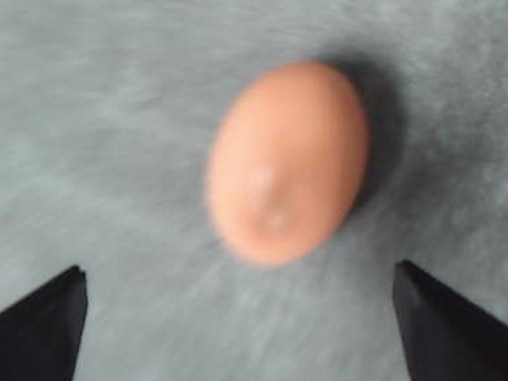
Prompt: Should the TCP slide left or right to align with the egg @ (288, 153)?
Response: right

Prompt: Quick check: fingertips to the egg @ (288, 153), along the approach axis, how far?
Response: 5.2 centimetres

